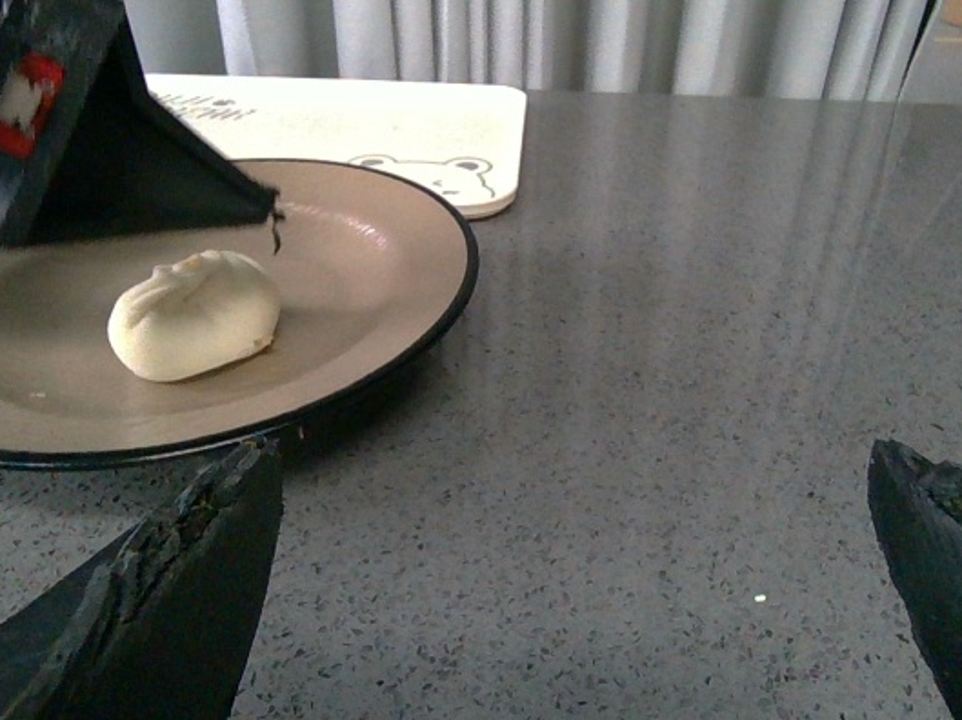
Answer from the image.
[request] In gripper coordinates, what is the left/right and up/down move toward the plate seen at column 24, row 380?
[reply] 18.0 centimeters to the left and 8.6 centimeters down
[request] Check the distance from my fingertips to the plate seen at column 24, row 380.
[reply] 23.9 centimeters
